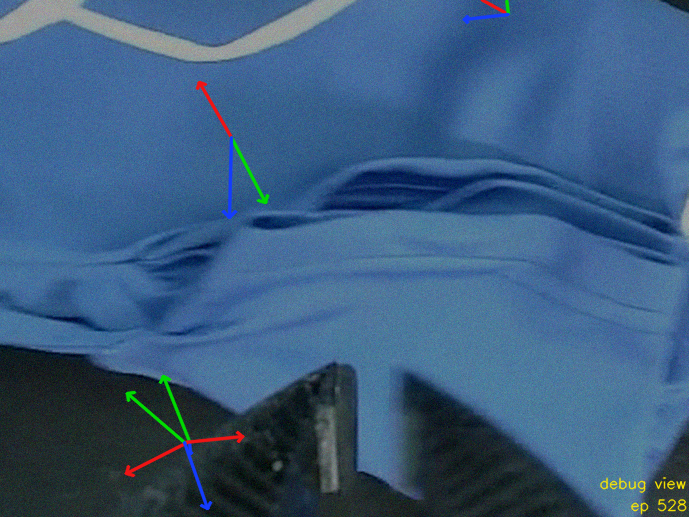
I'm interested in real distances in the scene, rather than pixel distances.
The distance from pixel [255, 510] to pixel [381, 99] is 11 cm.
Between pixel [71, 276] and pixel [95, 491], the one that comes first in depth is pixel [71, 276].
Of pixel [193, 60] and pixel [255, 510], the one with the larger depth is pixel [193, 60].
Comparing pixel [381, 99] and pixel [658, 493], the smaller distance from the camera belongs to pixel [381, 99].
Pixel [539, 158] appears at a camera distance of 18 cm.
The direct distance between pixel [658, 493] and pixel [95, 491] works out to 16 cm.
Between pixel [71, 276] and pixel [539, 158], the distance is 11 cm.
